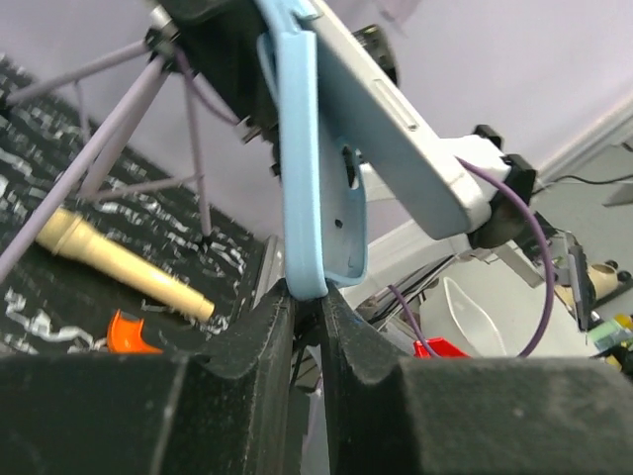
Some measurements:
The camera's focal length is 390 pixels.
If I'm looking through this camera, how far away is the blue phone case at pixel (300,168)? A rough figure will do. Maybe 128 mm.
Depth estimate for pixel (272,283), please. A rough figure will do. Its depth is about 724 mm.
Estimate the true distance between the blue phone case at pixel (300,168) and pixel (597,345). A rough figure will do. Somewhere around 2663 mm.
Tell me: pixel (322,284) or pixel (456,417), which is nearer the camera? It's pixel (456,417).
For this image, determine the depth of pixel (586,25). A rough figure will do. I'd estimate 607 mm.
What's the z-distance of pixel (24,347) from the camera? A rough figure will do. Looks like 367 mm.
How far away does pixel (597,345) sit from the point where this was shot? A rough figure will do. I'd estimate 2148 mm.
